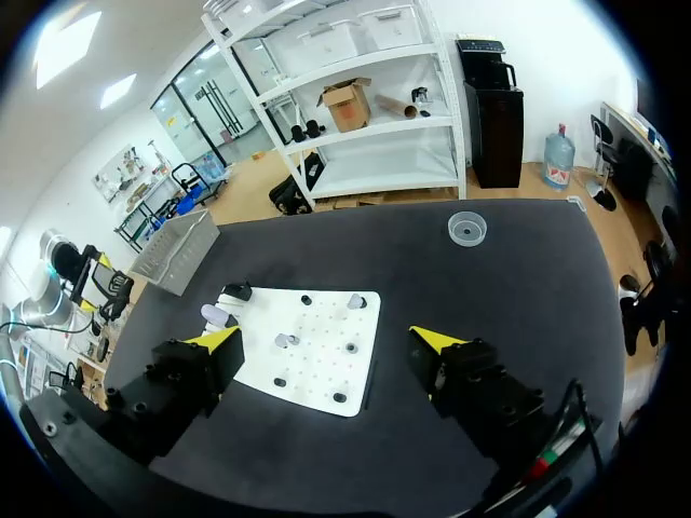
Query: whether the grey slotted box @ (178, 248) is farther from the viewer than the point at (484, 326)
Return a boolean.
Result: True
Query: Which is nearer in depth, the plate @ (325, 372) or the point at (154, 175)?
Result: The plate @ (325, 372)
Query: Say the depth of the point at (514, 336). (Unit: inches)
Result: Approx. 7.2 in
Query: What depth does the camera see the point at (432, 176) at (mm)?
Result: Approx. 1345 mm
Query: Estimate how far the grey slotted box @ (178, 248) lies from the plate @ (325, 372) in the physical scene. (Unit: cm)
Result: Approx. 44.3 cm
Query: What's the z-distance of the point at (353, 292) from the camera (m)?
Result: Approx. 0.304 m
